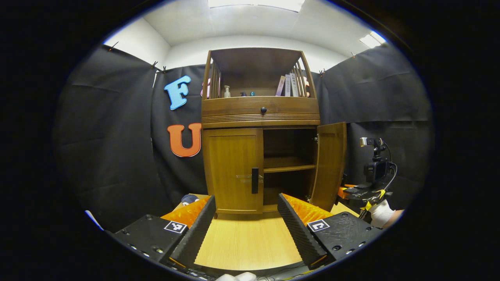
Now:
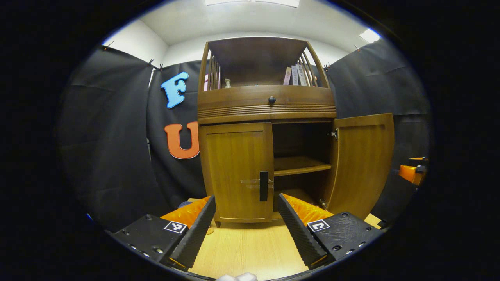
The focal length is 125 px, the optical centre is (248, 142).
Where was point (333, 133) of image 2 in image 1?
[315, 138]
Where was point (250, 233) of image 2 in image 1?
[244, 223]
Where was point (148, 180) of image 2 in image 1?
[151, 176]
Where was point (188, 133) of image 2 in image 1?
[189, 133]
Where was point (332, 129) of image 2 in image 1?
[315, 134]
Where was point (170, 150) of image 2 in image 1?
[172, 149]
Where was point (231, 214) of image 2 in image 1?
[227, 206]
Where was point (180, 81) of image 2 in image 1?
[183, 84]
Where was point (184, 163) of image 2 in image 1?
[185, 160]
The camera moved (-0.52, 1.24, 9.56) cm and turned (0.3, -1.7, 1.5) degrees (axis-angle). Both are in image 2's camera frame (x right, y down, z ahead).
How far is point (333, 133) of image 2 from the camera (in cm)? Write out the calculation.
Match in image 1: (315, 138)
Lens distortion: too large to triangulate
Estimated depth ≈ 40.4 cm
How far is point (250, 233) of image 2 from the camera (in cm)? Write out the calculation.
Match in image 1: (244, 223)
Lens distortion: too large to triangulate
Estimated depth ≈ 45.2 cm
